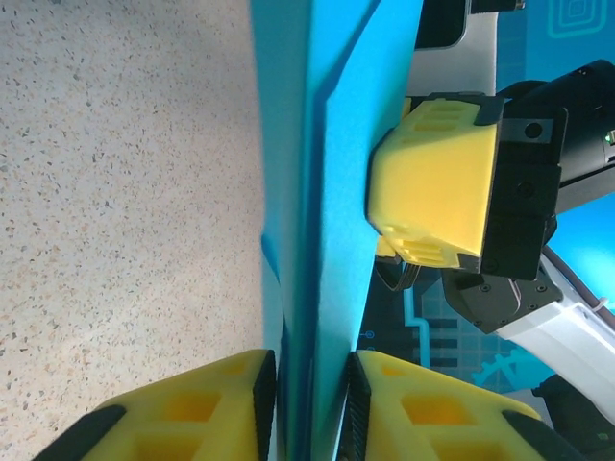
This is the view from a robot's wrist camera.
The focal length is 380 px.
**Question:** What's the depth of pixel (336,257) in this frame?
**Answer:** Approx. 7.5 cm.

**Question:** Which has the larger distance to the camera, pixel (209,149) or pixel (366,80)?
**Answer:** Pixel (209,149).

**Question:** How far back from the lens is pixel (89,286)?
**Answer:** Approx. 24.6 cm.

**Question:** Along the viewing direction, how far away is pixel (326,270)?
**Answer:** Approx. 7.2 cm.

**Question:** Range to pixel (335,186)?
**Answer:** Approx. 7.1 cm.

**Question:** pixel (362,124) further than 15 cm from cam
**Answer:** No.

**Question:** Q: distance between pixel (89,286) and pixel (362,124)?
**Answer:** Approx. 23.8 cm.

